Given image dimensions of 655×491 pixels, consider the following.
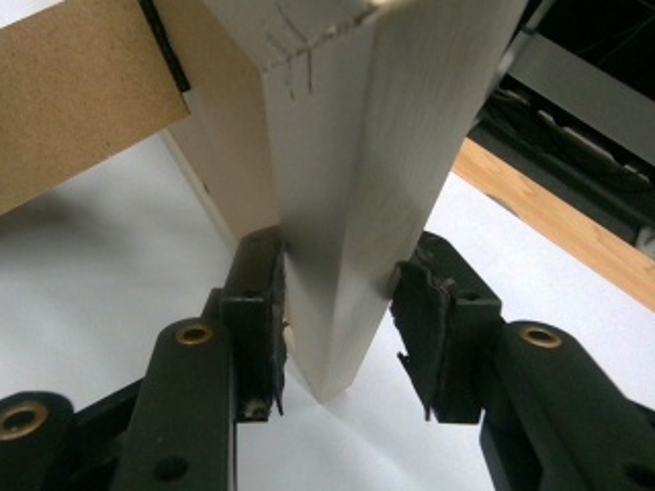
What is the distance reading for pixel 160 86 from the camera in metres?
0.16

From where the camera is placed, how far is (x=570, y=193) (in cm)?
165.1

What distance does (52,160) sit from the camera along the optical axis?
0.517 feet

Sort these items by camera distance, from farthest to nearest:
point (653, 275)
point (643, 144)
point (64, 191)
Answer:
point (643, 144) → point (653, 275) → point (64, 191)

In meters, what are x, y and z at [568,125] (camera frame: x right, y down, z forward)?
(0.917, -0.459, 1.763)

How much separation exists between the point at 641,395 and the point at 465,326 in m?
0.28

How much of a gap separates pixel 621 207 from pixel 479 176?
157.9cm

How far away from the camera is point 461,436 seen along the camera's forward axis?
0.739 ft

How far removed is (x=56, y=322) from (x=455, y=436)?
0.20 meters

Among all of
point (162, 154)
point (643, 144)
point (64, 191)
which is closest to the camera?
point (64, 191)

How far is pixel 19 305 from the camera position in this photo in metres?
0.19

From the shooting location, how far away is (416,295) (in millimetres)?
90

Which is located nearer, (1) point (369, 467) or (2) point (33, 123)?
(2) point (33, 123)

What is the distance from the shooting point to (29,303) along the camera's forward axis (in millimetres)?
189

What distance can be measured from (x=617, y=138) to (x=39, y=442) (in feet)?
5.86

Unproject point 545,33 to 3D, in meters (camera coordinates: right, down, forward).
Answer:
(0.692, -0.676, 1.462)

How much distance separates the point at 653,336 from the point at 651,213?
1621 mm

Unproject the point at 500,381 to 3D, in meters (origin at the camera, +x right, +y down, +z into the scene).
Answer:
(0.027, 0.021, 0.072)

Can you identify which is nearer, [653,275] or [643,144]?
[653,275]

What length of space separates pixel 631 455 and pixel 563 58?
66.69 inches

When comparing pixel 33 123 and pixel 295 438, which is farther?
pixel 295 438

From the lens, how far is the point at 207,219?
253 mm

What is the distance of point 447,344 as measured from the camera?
0.254ft
